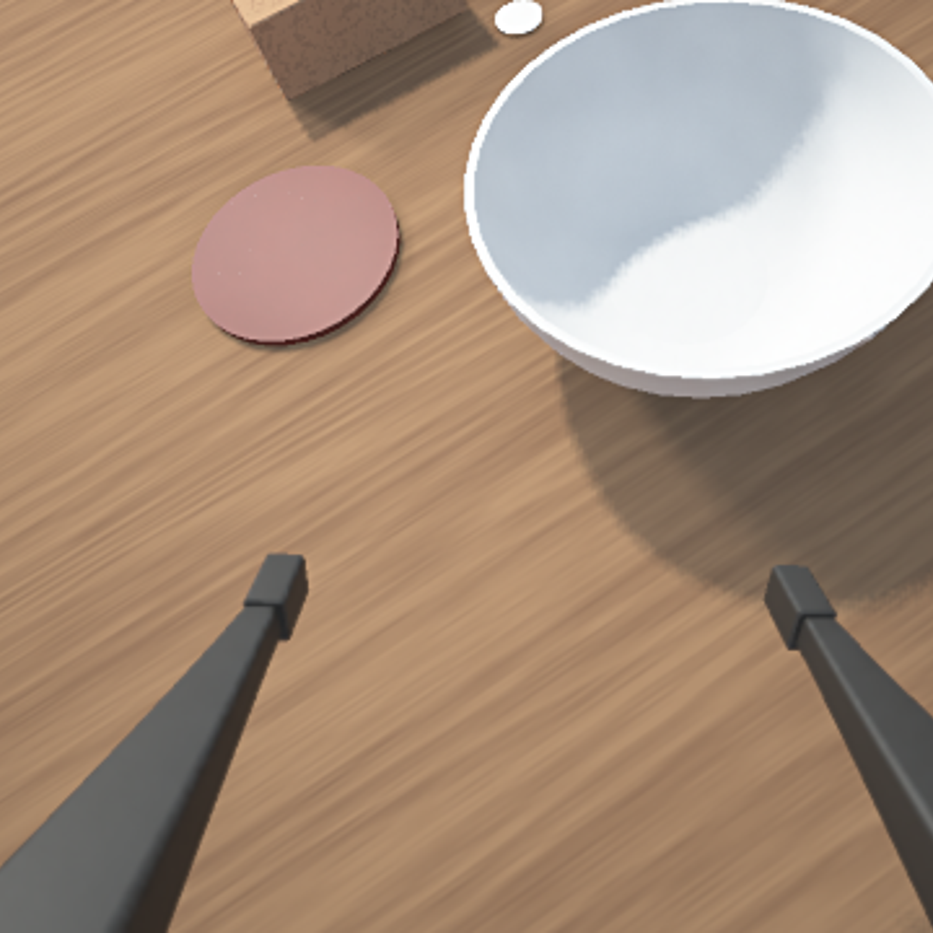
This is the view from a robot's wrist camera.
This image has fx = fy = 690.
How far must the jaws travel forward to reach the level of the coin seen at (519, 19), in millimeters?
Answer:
Close to 300 millimeters.
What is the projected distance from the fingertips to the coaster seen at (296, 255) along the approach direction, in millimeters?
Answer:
Roughly 203 millimeters ahead of the tips.
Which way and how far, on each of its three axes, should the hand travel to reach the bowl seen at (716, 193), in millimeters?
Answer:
Estimate: 81 millimeters to the right, 51 millimeters up and 190 millimeters forward.
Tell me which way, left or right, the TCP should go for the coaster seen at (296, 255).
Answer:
From what I can see, left.
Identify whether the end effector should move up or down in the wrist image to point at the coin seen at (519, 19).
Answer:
The gripper should go up.
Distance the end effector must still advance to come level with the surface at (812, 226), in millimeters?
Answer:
Close to 162 millimeters.
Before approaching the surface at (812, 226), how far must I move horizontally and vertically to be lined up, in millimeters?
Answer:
112 millimeters to the right and 43 millimeters up in the gripper's frame.
